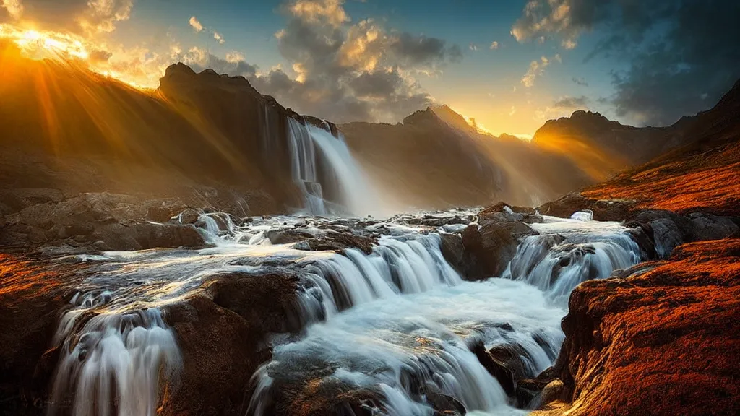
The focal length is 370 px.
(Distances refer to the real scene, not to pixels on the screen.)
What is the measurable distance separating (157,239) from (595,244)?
19.9 meters

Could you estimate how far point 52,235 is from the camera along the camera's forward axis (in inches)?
667

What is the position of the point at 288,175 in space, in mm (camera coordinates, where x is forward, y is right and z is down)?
(48969, -10621, -4201)

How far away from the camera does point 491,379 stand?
8297mm

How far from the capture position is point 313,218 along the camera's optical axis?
3500 cm

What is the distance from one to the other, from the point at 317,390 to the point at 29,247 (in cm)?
1569

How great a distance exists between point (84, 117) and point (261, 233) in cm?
2976

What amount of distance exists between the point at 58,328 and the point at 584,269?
1637 cm

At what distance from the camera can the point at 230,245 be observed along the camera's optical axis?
19.0 meters

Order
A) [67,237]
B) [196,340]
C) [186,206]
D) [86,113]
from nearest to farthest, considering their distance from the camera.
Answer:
[196,340] → [67,237] → [186,206] → [86,113]

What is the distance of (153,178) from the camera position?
3647 centimetres

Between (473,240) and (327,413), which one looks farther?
(473,240)

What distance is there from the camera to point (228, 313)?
830 cm

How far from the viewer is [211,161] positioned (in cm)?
4416

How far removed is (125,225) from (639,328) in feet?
66.4

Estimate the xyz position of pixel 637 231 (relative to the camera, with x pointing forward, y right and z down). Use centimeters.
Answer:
(1650, 1179, 103)

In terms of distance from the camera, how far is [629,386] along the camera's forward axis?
4098mm

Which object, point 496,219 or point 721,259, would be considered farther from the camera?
point 496,219

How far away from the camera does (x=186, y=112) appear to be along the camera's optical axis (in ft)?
157

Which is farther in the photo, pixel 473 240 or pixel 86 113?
pixel 86 113

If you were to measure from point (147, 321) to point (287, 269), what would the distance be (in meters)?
5.03

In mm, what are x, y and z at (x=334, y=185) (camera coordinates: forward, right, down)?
(55188, -5267, -3352)

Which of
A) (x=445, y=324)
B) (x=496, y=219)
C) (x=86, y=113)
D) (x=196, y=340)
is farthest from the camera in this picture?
(x=86, y=113)
